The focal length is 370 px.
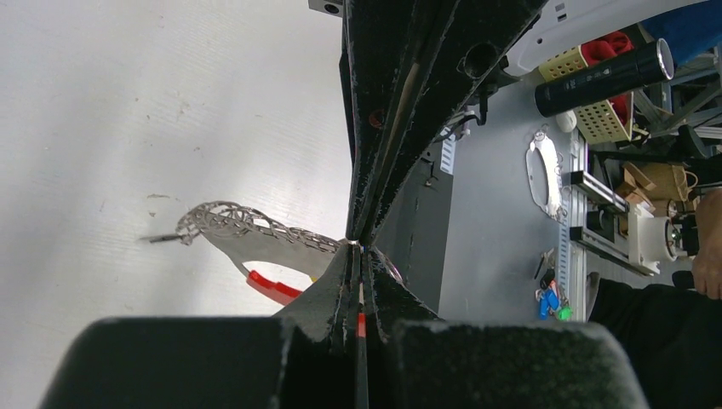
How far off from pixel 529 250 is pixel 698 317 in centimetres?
51.5

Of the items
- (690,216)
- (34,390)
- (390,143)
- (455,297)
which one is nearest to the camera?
(390,143)

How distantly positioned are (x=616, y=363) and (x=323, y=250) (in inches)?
6.00

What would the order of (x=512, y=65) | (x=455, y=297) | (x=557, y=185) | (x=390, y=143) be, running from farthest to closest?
(x=557, y=185), (x=455, y=297), (x=512, y=65), (x=390, y=143)

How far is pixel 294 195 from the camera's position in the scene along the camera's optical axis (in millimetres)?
397

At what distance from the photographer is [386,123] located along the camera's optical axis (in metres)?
0.113

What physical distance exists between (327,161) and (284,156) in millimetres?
53

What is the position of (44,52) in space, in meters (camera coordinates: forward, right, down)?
(0.285, -0.250, -0.121)

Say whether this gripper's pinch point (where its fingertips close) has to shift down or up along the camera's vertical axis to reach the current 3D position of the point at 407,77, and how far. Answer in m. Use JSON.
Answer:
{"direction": "up", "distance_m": 0.055}

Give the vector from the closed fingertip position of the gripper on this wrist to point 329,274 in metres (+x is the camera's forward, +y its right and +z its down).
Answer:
(-0.041, -0.009, 0.001)

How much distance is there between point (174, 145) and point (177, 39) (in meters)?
0.103

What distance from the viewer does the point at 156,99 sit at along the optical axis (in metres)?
0.328

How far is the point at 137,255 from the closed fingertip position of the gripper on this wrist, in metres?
0.245

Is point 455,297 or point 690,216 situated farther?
point 690,216

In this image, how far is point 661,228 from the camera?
914 millimetres

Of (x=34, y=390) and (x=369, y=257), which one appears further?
(x=34, y=390)

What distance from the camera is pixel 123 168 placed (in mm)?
307

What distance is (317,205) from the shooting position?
411mm

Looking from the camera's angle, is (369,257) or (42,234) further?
(42,234)

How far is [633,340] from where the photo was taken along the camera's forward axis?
0.884m

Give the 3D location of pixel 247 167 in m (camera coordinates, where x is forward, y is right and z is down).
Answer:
(0.370, -0.118, -0.041)

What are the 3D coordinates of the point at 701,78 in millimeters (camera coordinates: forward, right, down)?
(3260, 3005, -1152)

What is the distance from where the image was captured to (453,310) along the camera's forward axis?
52.8 cm

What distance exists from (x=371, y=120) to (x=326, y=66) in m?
0.361

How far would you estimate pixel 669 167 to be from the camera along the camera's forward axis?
320.7cm

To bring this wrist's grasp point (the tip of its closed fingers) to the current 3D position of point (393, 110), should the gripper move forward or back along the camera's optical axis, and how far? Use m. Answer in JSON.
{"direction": "back", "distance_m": 0.039}

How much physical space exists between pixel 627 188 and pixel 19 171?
391.0cm
